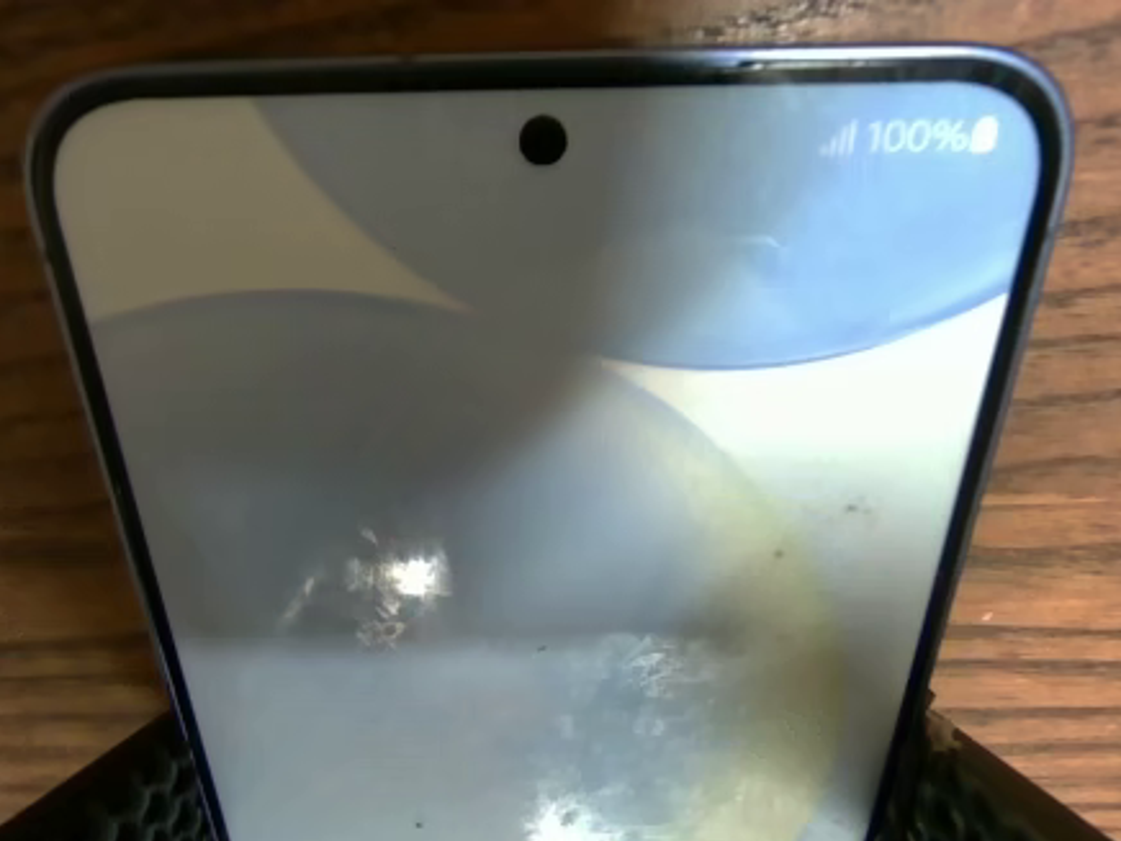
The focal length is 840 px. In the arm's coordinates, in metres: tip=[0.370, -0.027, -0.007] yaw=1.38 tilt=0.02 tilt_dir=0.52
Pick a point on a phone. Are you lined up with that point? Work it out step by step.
Phone: pixel (546, 325)
Going straight down, the gripper lands at: (513, 760)
Gap right in the picture ≈ 0.002 m
Gap up in the picture ≈ 0.053 m
Picture right, in the arm's axes = (cos(yaw), sin(yaw)) = (cos(1.38), sin(1.38)) = (0.190, 0.982)
Picture up, in the arm's axes = (-sin(yaw), cos(yaw)) = (-0.982, 0.190)
Move = gap right · picture right + gap up · picture up = 0.002 · (0.190, 0.982) + 0.053 · (-0.982, 0.190) = (-0.052, 0.012) m
Goal = tip + move = (0.370, -0.027) + (-0.052, 0.012) = (0.318, -0.015) m
Distance to move = √((-0.052)² + 0.012²) = 0.053 m
Lined up (within 0.02 m)? 0.053 ≥ 0.02, so no
